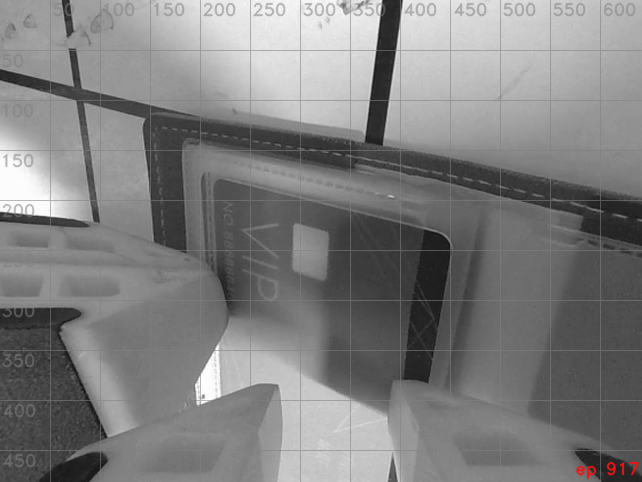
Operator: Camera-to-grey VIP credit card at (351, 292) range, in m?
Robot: 0.096 m
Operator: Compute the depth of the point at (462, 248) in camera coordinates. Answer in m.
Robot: 0.081 m
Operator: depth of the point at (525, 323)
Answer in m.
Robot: 0.078 m
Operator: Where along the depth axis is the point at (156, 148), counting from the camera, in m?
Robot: 0.115 m
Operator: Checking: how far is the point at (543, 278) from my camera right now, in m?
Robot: 0.075 m
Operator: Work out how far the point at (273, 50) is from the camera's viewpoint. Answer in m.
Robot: 0.094 m
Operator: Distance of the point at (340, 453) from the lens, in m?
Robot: 0.115 m
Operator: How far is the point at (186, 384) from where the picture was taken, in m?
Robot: 0.098 m
